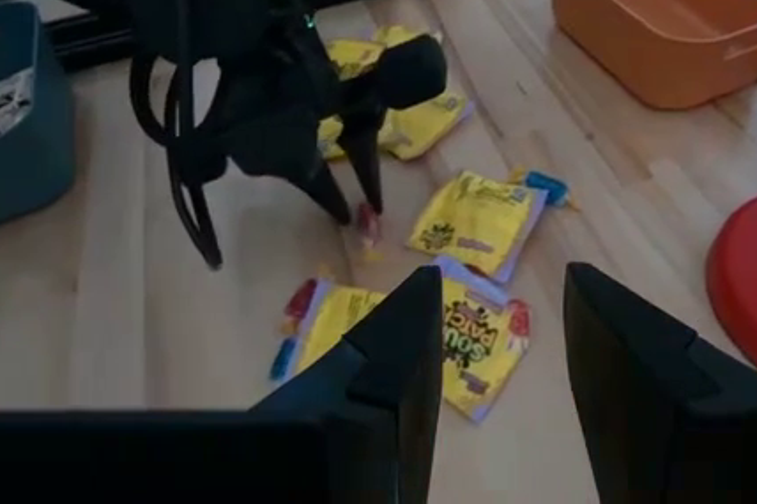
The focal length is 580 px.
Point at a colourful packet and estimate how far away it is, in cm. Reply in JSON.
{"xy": [478, 218], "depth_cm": 39.5}
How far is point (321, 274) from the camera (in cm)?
39.0
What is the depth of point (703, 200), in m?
0.409
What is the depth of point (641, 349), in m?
0.070
